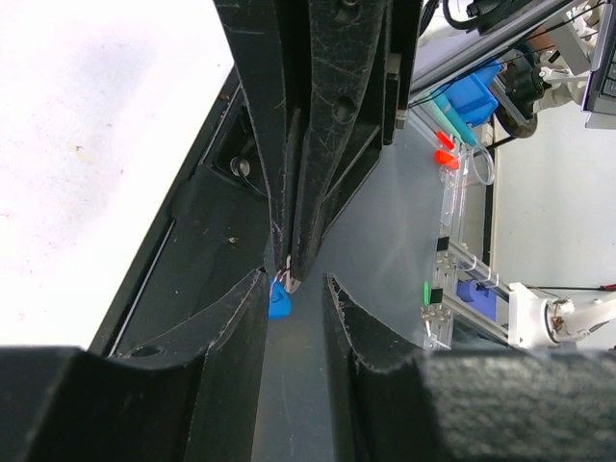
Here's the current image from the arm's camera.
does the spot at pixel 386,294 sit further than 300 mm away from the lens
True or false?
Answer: True
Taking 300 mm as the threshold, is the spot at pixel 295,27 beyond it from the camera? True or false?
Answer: False
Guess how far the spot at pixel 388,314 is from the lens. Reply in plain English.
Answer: The camera is separated from the spot at pixel 388,314 by 676 mm.
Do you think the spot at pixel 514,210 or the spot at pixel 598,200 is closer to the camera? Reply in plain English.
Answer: In the depth comparison of the spot at pixel 514,210 and the spot at pixel 598,200, the closer one is the spot at pixel 598,200.
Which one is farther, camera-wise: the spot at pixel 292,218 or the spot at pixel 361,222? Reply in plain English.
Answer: Of the spot at pixel 292,218 and the spot at pixel 361,222, the camera is farther from the spot at pixel 361,222.
